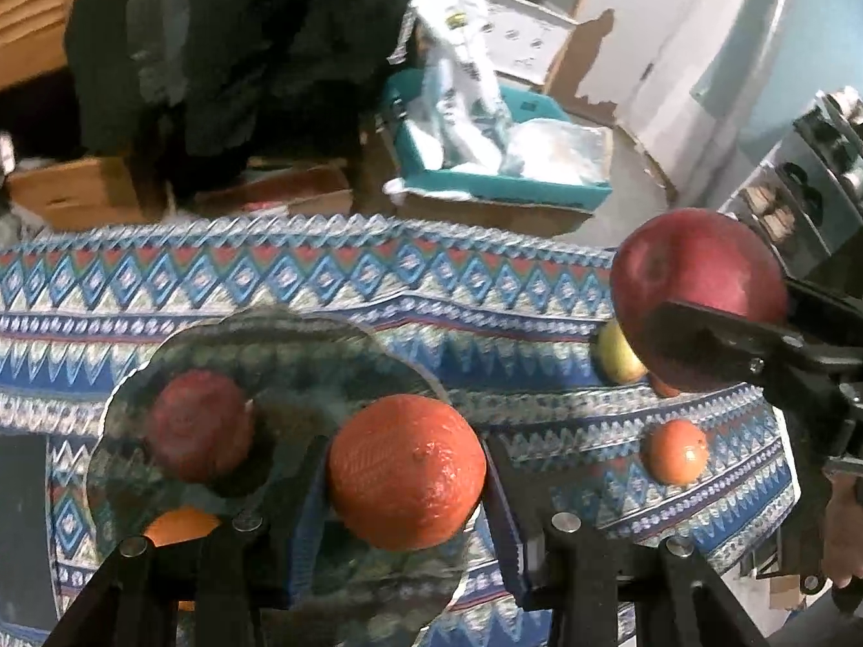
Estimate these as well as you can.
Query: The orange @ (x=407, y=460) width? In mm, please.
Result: About 42 millimetres
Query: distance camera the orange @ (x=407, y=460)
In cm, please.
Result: About 9.2 centimetres
